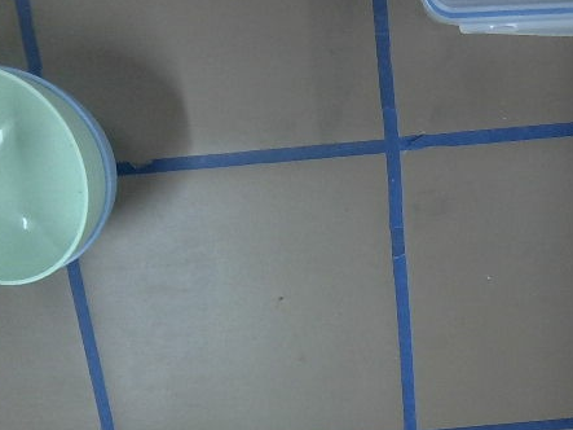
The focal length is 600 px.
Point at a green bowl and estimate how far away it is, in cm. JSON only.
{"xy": [35, 156], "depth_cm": 42.2}
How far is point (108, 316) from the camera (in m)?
0.468
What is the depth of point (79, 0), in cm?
41.1
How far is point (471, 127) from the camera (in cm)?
43.6
